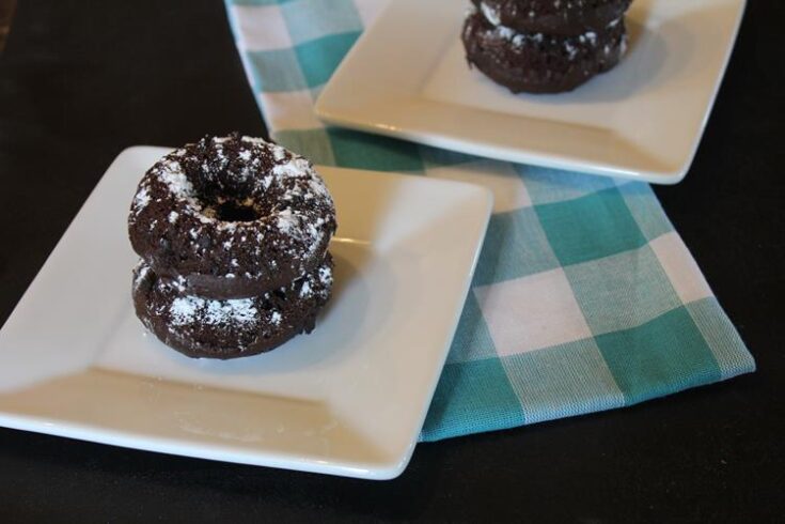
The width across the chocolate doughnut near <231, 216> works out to 8.0cm.
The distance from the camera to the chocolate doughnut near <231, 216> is 55.8cm.
